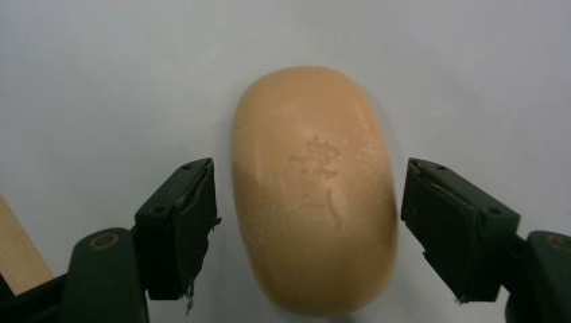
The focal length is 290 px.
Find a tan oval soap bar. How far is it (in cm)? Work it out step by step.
Position in the image: (314, 195)
Edge pixels: (236, 200), (391, 182)
Apparent span = √((391 - 236)² + (200 - 182)²) = 156 px
Actual span ≈ 5.0 cm
Distance = focal length · actual span / apparent span = 290 · 5.0 / 156 = 9.3 cm
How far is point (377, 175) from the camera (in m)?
0.092
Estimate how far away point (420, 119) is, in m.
0.131
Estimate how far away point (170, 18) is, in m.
0.135
